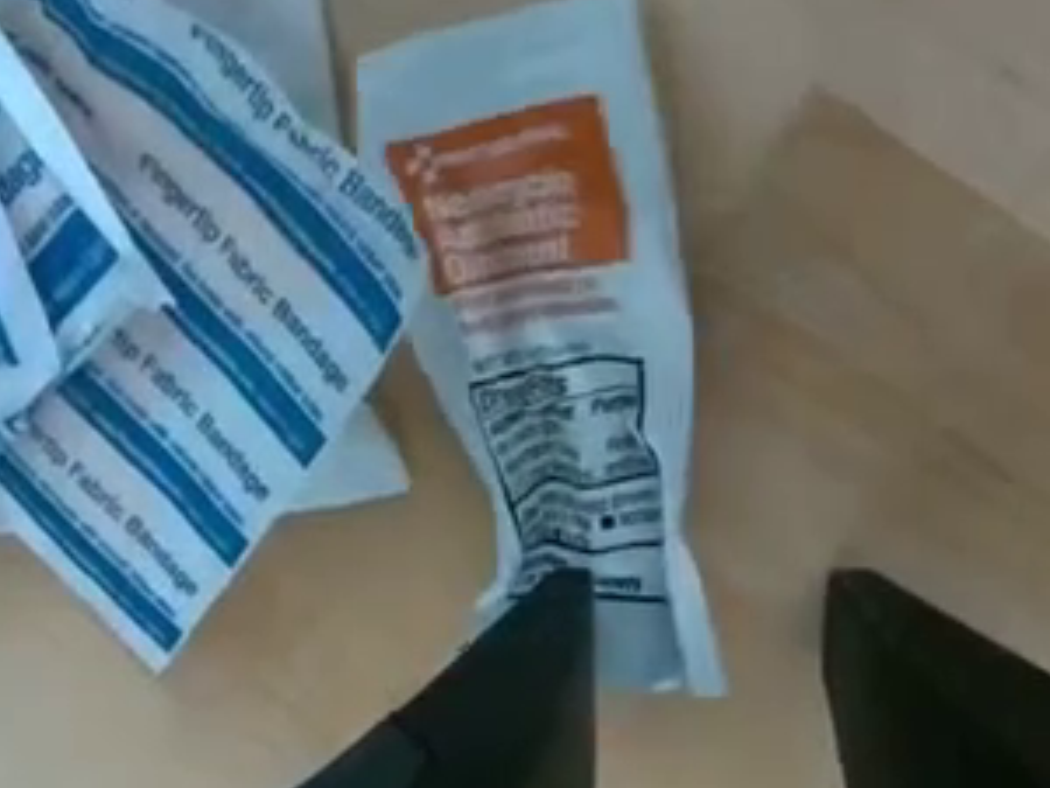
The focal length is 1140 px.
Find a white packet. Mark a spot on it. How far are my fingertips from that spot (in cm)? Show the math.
Where the fingertips would meet: pixel (741, 630), depth ≈ 10.9 cm
White packet: pixel (509, 120), depth ≈ 10.1 cm
Ahead = object depth - fingertip depth = 10.1 - 10.9 = -0.8 cm
Right of the fingertips ≈ -2.1 cm
Down from the fingertips ≈ -4.6 cm
Straight-line distance = sqrt(ahead^2 + right^2 + down^2) = sqrt((-0.8)^2 + (-2.1)^2 + (-4.6)^2) = 5.1 cm
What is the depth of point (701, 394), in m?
0.11
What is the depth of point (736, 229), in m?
0.10
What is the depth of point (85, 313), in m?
0.11
